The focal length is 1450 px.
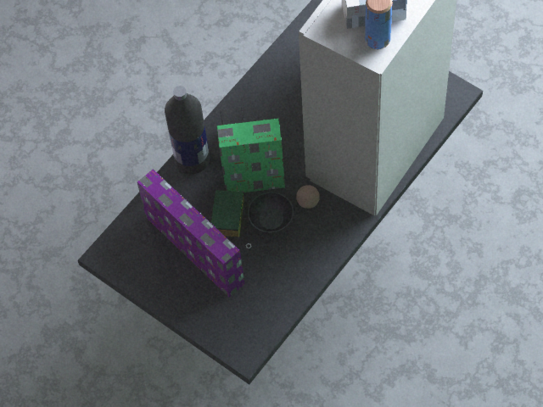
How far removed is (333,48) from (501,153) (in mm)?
1476

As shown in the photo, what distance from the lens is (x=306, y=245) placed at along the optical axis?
11.468 ft

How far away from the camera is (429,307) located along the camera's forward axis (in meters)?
4.139

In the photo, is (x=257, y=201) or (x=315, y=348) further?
(x=315, y=348)

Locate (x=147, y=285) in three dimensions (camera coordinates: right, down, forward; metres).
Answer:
(-0.297, 0.196, 3.464)

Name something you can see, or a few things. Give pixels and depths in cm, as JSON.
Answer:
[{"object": "box", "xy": [192, 233], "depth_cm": 332.0}, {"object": "can", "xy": [377, 23], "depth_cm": 292.3}]

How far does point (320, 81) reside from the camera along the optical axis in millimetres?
3150

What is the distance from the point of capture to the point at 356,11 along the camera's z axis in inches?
117.62

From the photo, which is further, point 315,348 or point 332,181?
point 315,348

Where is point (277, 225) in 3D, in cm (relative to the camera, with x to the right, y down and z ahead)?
(1.5, 5.3, 352.1)

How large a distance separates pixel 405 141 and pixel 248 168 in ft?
1.251

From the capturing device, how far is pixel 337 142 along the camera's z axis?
3.329 m

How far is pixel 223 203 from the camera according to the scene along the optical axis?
3515 millimetres

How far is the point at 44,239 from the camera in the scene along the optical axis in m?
4.300

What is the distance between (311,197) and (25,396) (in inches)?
44.05

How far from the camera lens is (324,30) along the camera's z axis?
119.62 inches

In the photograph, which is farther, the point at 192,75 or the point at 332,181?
the point at 192,75

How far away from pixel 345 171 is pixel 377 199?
11.0 centimetres
